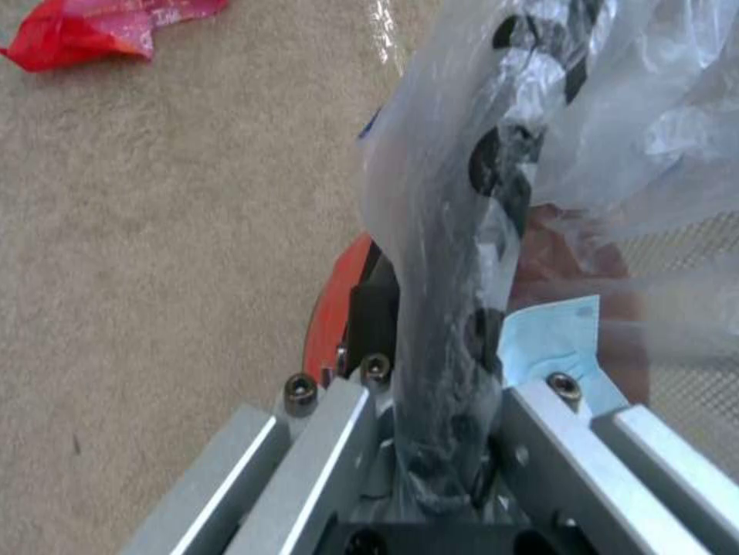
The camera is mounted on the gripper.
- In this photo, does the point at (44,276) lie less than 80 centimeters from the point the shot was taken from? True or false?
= True
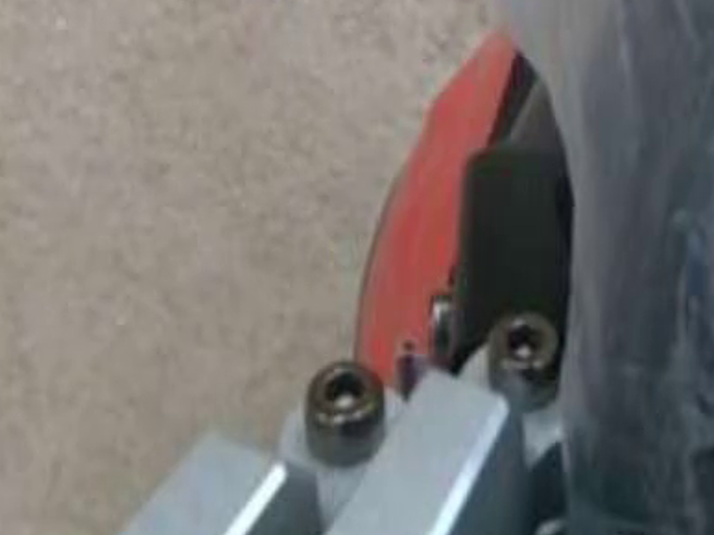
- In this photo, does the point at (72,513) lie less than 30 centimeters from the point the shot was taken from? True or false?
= False
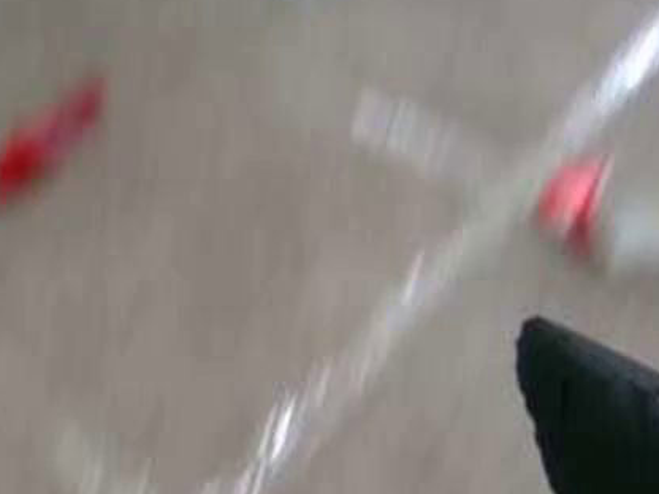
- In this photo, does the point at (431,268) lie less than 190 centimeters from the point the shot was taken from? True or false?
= True
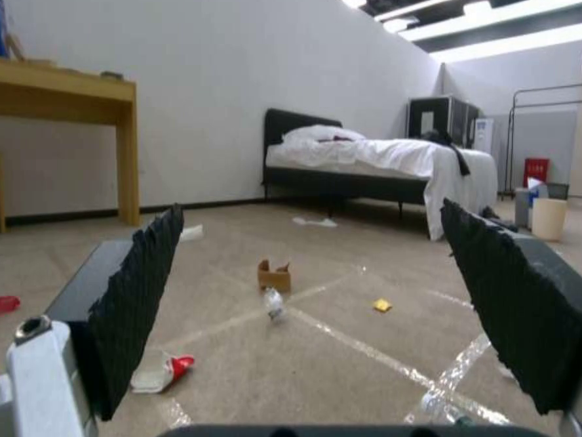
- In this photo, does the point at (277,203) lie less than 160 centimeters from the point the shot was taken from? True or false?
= False
